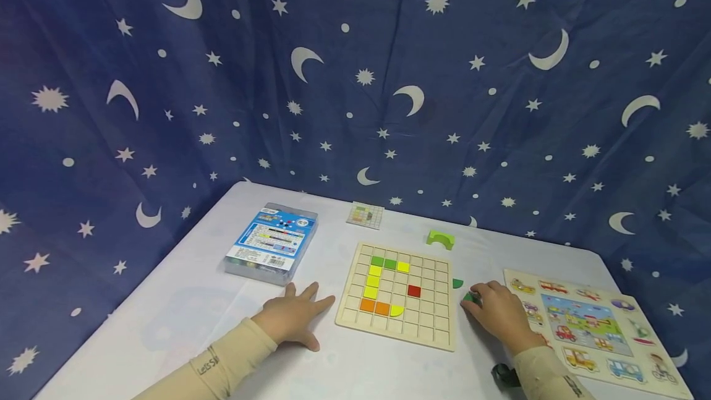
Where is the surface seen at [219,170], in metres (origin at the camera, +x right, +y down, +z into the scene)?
(-0.346, -0.084, 0.766)

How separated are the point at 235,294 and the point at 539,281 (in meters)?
0.667

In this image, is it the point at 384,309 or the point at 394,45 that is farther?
the point at 384,309

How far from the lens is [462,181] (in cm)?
72.0

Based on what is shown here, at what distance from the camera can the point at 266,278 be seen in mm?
577

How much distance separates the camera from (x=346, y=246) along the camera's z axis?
2.237 ft

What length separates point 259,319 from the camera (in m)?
0.404

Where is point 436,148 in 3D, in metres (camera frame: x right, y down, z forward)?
(0.180, -0.126, 0.653)

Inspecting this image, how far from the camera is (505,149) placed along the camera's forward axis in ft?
2.107

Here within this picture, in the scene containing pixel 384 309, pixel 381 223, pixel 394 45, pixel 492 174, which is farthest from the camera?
pixel 381 223

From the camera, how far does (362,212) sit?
2.591ft

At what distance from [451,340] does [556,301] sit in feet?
0.927

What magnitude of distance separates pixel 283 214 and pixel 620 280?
0.838 m

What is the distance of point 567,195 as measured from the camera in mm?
693

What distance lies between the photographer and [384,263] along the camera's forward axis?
0.656 meters

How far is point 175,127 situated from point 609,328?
3.283 ft

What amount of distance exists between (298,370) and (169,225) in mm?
406

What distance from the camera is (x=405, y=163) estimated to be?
0.688 metres

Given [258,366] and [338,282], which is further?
[338,282]

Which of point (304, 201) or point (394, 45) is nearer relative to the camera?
point (394, 45)

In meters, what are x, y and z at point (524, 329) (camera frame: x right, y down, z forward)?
(0.285, 0.242, 0.487)

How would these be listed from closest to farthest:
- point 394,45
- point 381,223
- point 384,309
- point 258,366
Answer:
point 258,366, point 394,45, point 384,309, point 381,223

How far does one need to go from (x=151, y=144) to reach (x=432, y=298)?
62.2 centimetres
